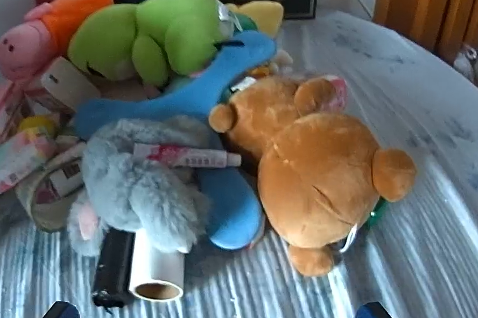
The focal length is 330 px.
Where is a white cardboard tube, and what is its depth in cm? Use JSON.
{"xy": [157, 273], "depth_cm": 27.3}
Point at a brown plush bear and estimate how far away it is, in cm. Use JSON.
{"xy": [324, 172], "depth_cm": 24.7}
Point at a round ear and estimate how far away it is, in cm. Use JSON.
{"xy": [393, 169], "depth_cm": 22.7}
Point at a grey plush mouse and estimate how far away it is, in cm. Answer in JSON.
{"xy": [127, 193], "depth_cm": 28.1}
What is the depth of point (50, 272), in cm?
31.8
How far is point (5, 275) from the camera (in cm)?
31.5
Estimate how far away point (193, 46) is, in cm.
34.6
